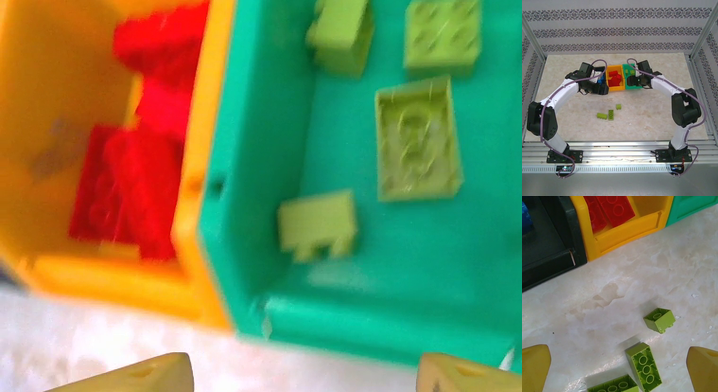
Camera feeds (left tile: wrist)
(1) If you want to line up with the green bin at [378, 323], is it a left or a right move?
Solution: Right.
(2) Still short of the green bin at [378, 323] after the jaws advance 9.3cm straight ahead? Answer yes or no.
Solution: No.
